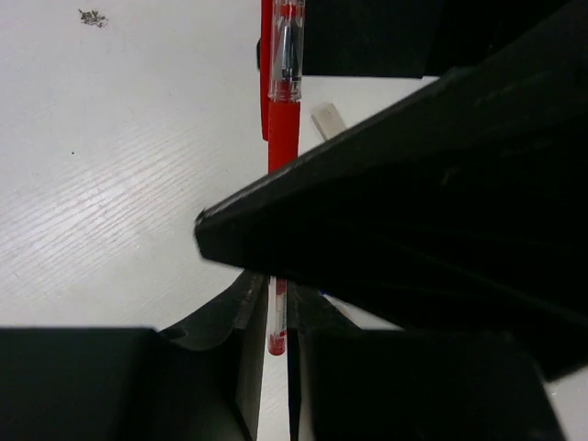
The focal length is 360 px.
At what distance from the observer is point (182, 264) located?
300 mm

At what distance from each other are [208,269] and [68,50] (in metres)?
0.22

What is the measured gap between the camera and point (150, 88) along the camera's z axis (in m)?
0.30

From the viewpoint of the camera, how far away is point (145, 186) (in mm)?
299

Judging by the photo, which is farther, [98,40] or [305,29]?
[98,40]

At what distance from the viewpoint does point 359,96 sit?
33.0 cm

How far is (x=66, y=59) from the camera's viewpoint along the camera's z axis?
0.969 feet

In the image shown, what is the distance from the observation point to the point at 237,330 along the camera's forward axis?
3.08 inches

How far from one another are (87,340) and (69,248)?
301 millimetres

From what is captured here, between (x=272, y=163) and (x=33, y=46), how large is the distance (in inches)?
11.61

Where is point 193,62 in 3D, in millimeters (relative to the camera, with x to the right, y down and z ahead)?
(-84, -142, 310)

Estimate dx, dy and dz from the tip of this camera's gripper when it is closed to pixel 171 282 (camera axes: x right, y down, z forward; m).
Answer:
(-0.094, 0.030, 0.149)

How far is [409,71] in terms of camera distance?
0.14 metres

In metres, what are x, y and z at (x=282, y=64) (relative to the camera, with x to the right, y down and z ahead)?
(-0.002, -0.048, 0.106)

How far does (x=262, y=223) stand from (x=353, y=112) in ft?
0.93

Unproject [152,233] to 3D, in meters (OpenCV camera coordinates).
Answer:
(-0.115, 0.006, 0.298)

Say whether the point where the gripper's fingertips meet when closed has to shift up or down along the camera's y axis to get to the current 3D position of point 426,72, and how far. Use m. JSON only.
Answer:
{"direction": "up", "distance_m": 0.076}

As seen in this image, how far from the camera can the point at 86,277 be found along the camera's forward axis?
28.9 cm

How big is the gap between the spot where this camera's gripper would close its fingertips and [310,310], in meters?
0.06

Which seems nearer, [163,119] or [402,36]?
[402,36]

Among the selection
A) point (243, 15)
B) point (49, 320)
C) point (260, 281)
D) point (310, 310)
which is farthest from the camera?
point (243, 15)

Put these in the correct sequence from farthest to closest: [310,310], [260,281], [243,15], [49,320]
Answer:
[243,15] > [49,320] > [260,281] > [310,310]

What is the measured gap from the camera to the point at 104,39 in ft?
0.98

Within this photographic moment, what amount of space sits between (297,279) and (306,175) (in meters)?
0.03

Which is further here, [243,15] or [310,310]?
[243,15]

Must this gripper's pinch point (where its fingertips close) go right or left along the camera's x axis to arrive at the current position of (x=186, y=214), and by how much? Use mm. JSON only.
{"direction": "left", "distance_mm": 82}

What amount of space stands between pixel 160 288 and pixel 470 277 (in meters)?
0.27
